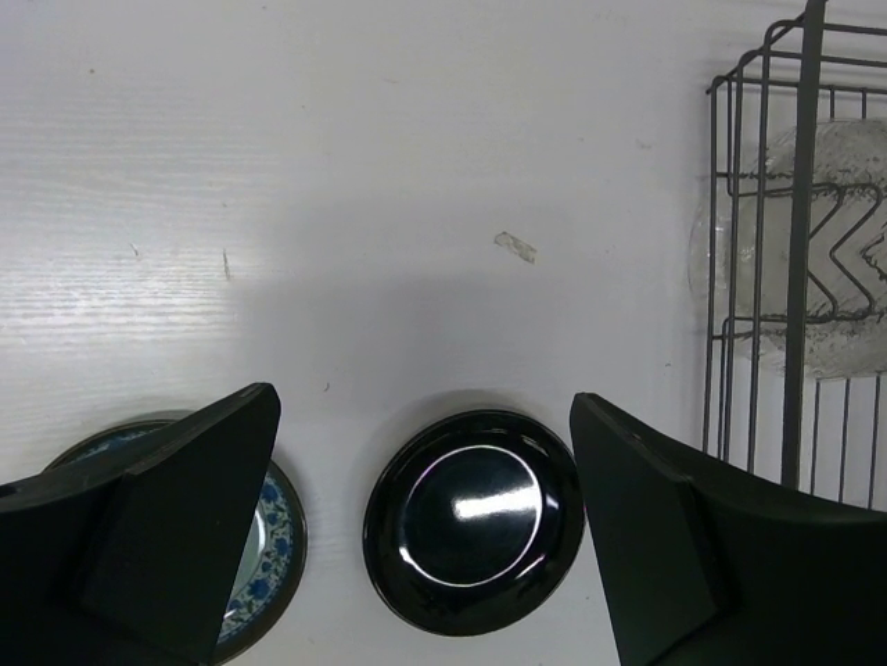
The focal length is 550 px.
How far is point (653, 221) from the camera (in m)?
0.37
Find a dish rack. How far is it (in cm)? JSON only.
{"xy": [811, 72], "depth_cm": 26.3}
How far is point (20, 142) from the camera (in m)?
0.27
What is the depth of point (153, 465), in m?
0.09
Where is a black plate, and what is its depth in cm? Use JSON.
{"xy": [476, 519], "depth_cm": 35.5}
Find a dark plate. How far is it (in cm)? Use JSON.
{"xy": [272, 562], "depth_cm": 32.0}
